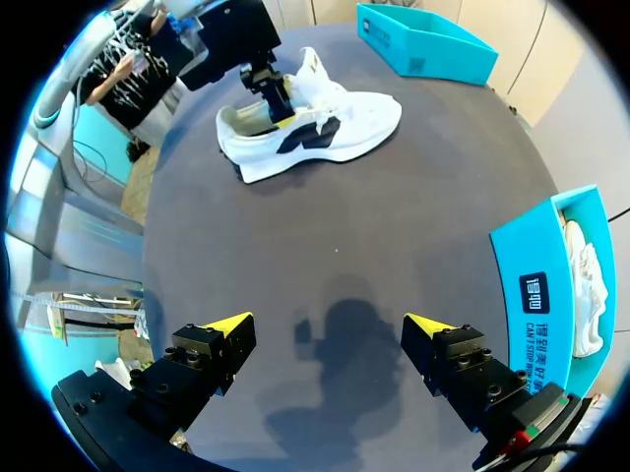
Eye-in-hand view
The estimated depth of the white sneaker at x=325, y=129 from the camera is 26 centimeters.
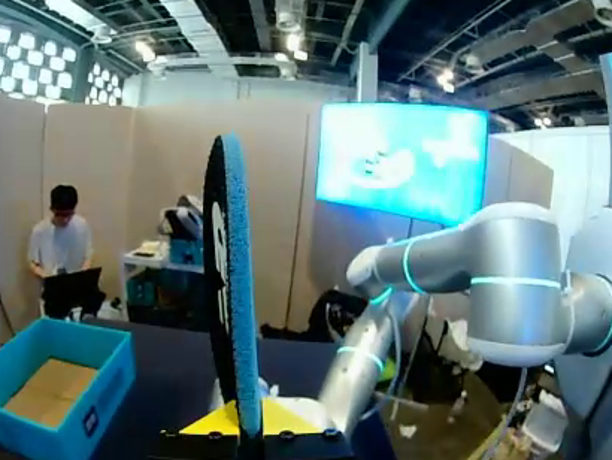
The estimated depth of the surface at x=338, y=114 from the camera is 189 centimeters.
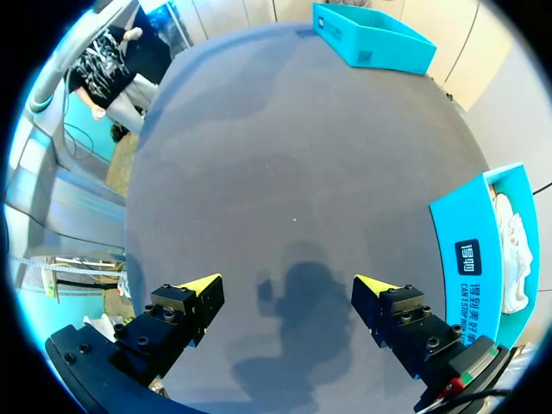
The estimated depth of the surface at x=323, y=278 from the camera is 25 centimeters.
